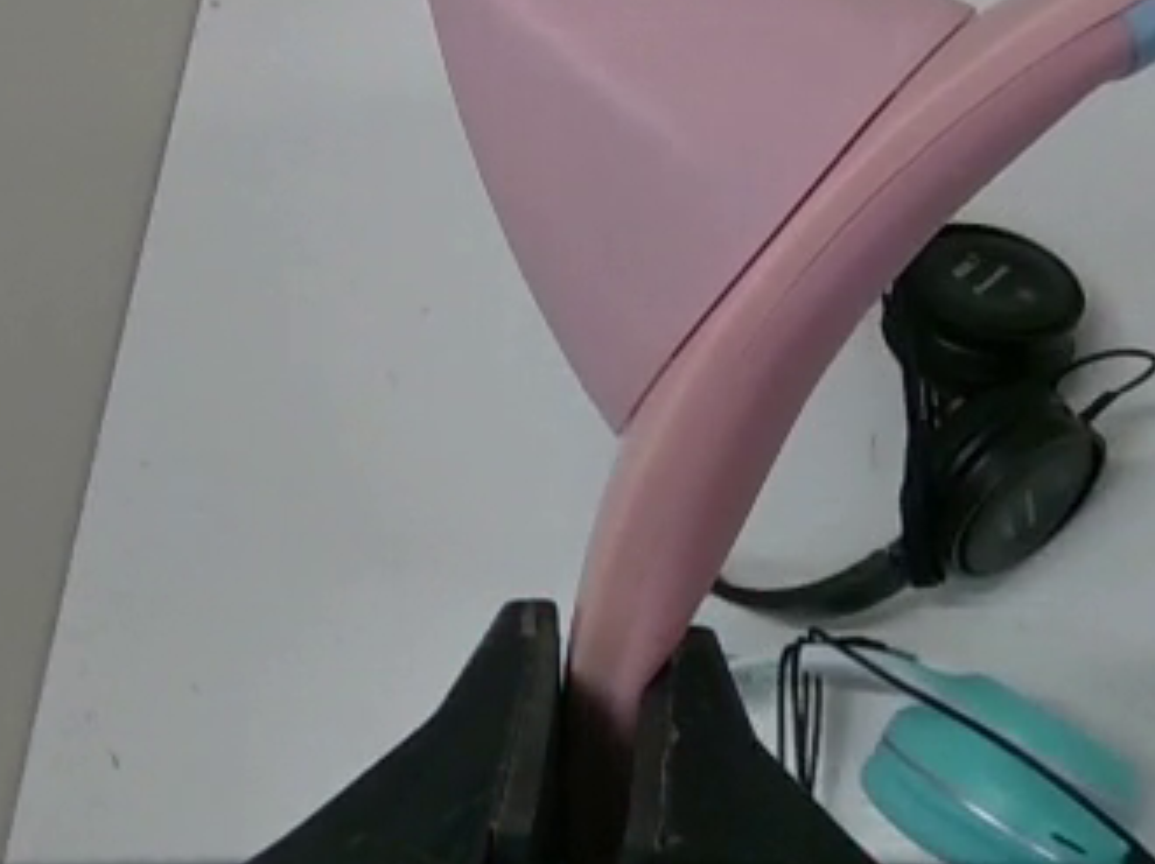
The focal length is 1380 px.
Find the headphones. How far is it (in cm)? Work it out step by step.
Pixel: (978, 320)
Edges: (860, 610), (1064, 268)
Size in pixels = √((1064 - 860)² + (610 - 268)²) = 398 px
Actual size ≈ 14.1 cm
Depth = focal length · actual size / size in pixels = 1380 · 14.1 / 398 = 48.9 cm
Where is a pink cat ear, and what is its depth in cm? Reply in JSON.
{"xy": [659, 75], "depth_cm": 11.9}
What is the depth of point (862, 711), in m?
0.48
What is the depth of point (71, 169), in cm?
63.1
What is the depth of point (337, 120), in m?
0.65
